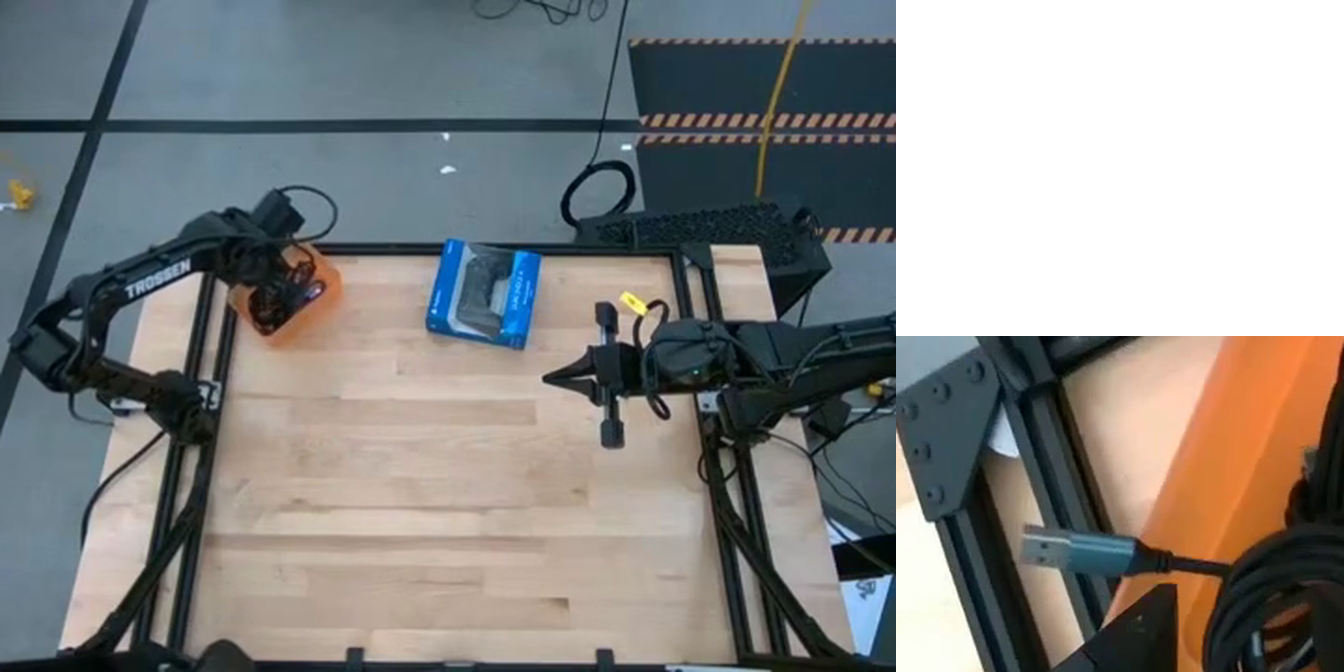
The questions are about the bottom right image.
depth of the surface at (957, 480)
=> The depth is 241 mm.
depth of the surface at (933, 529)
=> The depth is 277 mm.
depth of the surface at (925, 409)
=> The depth is 247 mm.
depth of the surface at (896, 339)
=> The depth is 1407 mm.
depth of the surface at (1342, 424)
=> The depth is 142 mm.
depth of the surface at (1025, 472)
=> The depth is 250 mm.
